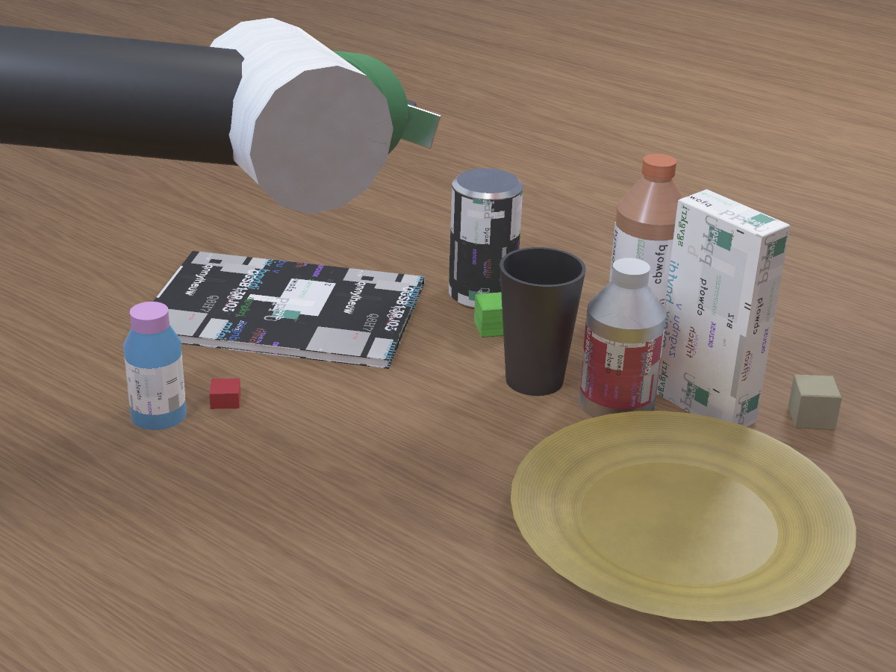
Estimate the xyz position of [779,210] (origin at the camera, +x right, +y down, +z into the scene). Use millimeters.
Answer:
(370, -140, 1513)

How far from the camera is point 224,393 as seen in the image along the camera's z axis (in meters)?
1.127

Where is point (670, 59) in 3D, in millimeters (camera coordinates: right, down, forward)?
(322, -400, 1957)

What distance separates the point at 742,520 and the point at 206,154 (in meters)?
0.517

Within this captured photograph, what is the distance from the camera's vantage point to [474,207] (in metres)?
1.239

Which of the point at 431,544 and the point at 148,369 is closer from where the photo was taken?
the point at 431,544

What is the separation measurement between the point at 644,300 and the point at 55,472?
1.586ft

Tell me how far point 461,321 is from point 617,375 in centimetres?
21.4

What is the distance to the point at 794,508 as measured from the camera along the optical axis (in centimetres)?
102.3

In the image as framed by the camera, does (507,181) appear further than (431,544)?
Yes

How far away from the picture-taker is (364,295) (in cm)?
129.4

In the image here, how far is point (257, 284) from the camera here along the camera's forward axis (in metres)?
1.307

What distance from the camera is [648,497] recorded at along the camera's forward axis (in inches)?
40.89

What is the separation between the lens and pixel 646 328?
3.572 feet

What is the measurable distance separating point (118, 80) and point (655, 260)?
64.9 cm

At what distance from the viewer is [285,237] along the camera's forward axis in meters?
1.418

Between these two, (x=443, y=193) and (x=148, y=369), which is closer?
(x=148, y=369)
